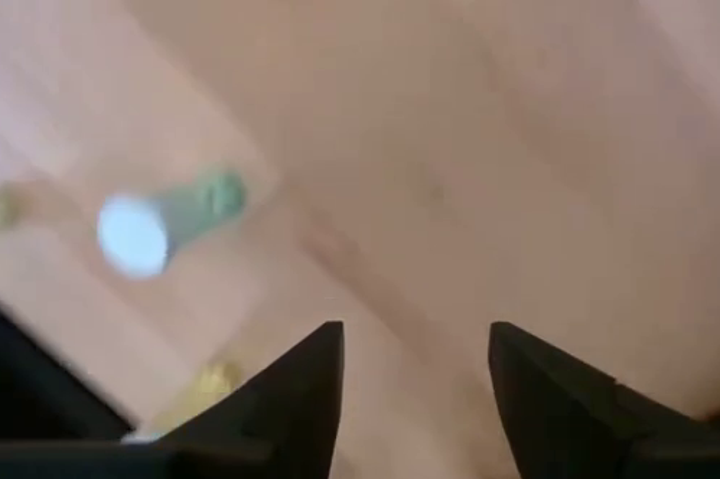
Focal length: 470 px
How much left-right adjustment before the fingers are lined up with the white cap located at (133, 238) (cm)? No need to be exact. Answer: 10 centimetres left
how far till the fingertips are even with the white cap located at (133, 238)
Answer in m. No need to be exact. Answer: roughly 0.06 metres
